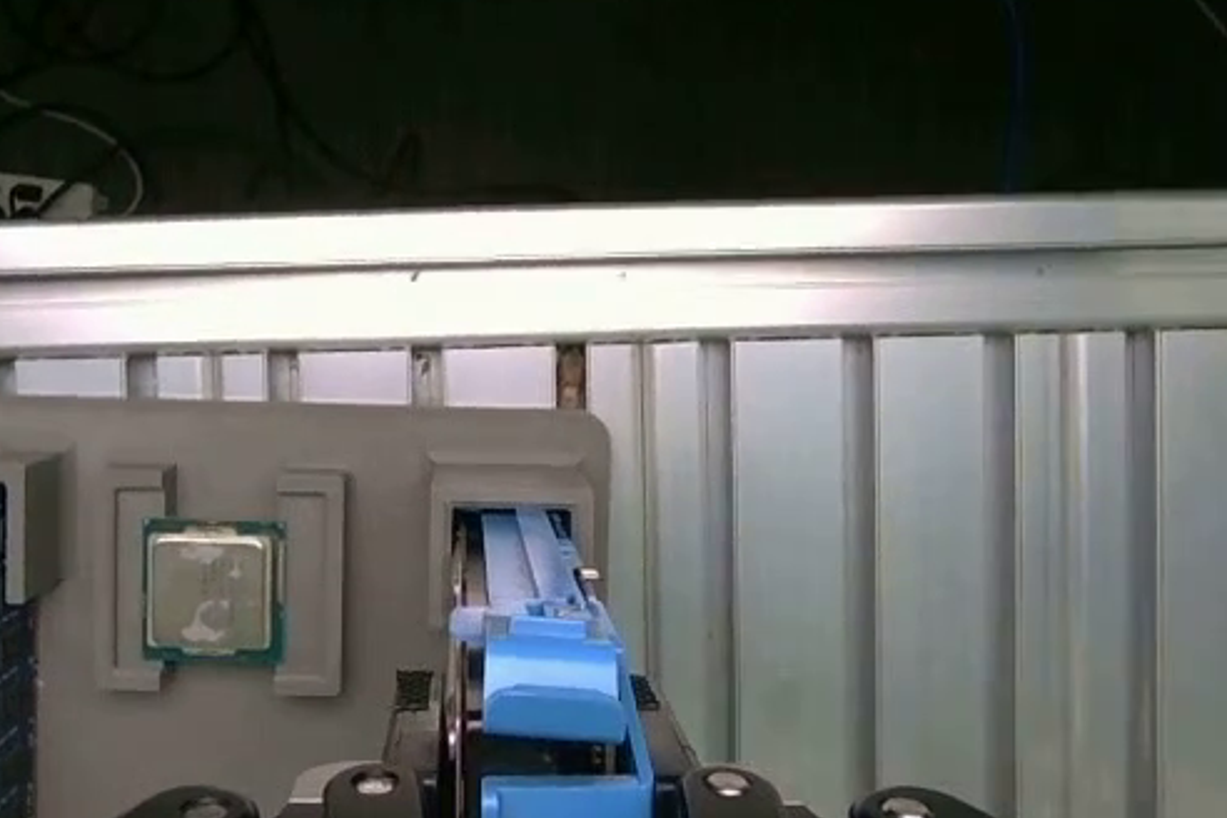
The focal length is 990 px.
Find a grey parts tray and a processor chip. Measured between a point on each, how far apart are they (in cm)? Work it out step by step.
Grey parts tray: pixel (362, 482), depth ≈ 26.7 cm
Processor chip: pixel (213, 602), depth ≈ 25.7 cm
Difference in the image plane ≈ 4.8 cm
Depth difference = 26.7 - 25.7 = 1.0 cm
Straight-line distance = √(difference in the image plane² + depth difference²) = √(4.8² + 1.0²) = 4.9 cm
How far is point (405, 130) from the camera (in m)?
1.100
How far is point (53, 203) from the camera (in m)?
1.092
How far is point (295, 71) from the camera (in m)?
1.099
